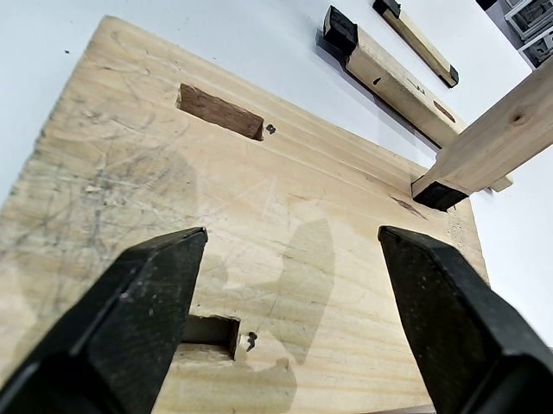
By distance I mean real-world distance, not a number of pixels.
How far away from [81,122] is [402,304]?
13.1 cm

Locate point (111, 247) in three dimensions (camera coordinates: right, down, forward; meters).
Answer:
(-0.060, 0.010, 0.090)

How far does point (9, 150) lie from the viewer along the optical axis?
3.54 inches

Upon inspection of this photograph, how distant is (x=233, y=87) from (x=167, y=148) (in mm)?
53

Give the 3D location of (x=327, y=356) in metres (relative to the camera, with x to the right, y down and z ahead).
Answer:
(0.018, 0.059, 0.113)

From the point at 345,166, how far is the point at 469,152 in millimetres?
77

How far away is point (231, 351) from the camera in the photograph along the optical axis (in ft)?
0.320

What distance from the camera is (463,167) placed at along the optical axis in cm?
16.6

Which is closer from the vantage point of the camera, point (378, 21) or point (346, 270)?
point (346, 270)

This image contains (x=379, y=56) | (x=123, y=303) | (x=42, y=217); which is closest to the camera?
(x=123, y=303)

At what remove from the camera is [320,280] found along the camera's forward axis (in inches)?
4.86

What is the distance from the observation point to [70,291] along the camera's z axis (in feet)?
0.268

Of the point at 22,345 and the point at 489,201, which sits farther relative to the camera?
the point at 489,201

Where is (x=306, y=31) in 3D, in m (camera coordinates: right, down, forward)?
(0.017, -0.154, 0.215)

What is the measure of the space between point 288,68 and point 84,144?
141 millimetres

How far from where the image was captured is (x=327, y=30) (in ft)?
0.701

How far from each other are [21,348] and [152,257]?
0.051 metres

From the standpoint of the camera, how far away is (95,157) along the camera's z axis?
9.7cm

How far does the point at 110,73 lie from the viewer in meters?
0.110

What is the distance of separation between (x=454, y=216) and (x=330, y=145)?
0.121 meters

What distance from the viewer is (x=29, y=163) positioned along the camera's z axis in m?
0.087

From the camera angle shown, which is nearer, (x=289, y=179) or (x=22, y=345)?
(x=22, y=345)

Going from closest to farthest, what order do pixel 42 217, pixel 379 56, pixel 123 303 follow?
pixel 123 303 < pixel 42 217 < pixel 379 56
